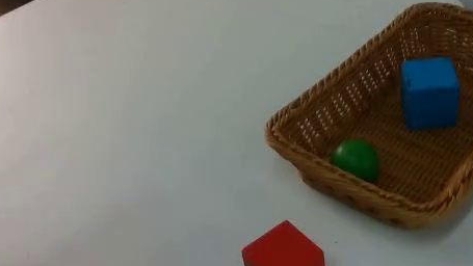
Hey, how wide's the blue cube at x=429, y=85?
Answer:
Probably around 56mm.
